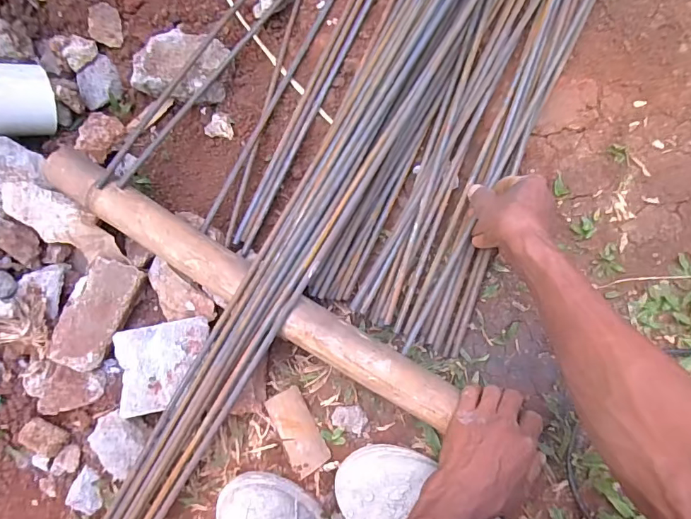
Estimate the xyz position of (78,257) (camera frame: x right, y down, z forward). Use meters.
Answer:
(-0.343, -0.002, 0.573)

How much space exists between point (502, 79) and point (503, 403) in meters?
0.378

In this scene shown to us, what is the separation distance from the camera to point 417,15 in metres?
0.550

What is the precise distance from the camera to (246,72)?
22.65 inches

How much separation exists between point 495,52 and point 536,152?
0.128 metres

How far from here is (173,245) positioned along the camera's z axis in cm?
49.1

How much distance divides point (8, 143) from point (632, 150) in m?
0.726

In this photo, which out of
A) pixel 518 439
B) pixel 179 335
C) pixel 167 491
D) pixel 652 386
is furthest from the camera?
pixel 179 335

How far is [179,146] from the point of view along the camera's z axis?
1.906 feet

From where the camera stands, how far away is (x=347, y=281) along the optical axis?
522 mm

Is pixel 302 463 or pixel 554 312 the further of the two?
pixel 302 463

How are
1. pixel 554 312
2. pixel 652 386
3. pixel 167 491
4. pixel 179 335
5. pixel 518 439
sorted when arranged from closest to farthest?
pixel 652 386 → pixel 554 312 → pixel 518 439 → pixel 167 491 → pixel 179 335

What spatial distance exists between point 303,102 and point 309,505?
18.28 inches

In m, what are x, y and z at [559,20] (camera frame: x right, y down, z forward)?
(0.255, -0.284, 0.533)

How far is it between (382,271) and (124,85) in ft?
1.390

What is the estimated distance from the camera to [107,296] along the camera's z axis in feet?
1.745

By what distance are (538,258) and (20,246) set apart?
1.875ft

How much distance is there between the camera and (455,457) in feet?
1.328

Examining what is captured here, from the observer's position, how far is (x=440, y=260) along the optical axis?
1.667 ft

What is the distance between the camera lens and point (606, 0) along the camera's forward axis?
21.26 inches

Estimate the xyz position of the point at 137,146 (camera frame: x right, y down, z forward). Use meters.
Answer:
(-0.273, -0.148, 0.587)

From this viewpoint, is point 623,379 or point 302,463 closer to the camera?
point 623,379

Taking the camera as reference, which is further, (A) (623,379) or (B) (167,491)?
(B) (167,491)
